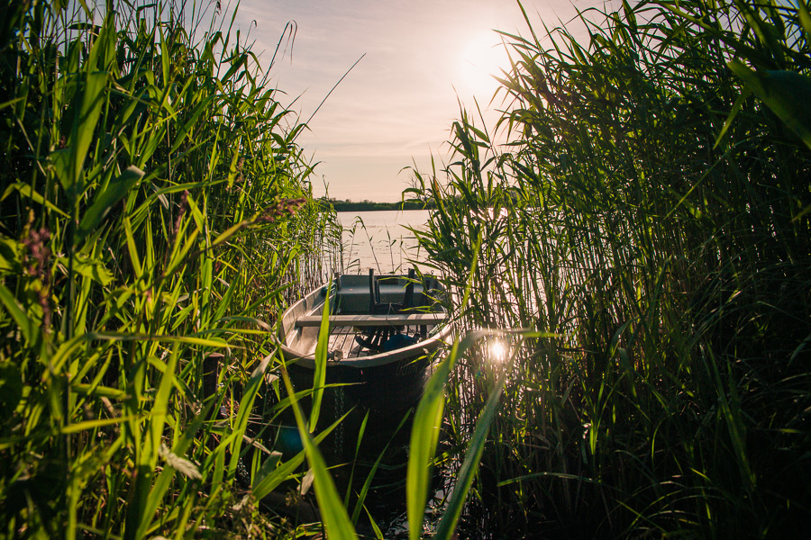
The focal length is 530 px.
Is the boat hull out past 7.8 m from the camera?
No
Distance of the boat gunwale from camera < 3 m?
No
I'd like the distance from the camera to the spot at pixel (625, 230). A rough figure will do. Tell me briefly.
From where the picture was taken, the spot at pixel (625, 230) is about 3.1 m away.
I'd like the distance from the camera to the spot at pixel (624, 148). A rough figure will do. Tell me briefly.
The distance between the lens and the spot at pixel (624, 148) is 3.2 m.
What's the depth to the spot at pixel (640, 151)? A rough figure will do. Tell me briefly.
The depth of the spot at pixel (640, 151) is 3.1 m.
